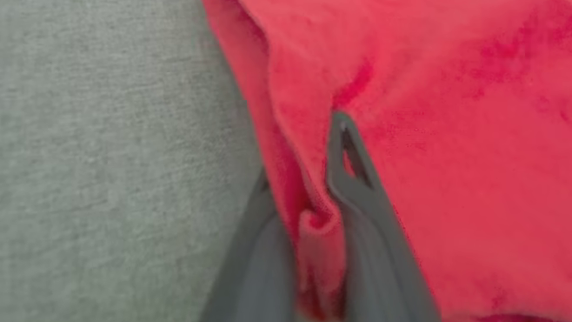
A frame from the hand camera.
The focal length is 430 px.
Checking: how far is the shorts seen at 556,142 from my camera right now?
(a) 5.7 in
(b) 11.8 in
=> (a)
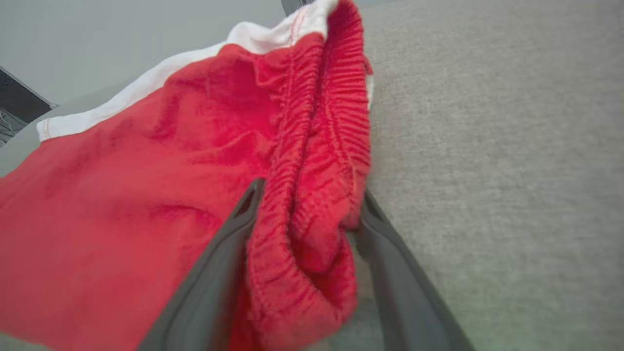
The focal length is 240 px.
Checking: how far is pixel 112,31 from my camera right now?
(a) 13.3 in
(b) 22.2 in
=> (b)
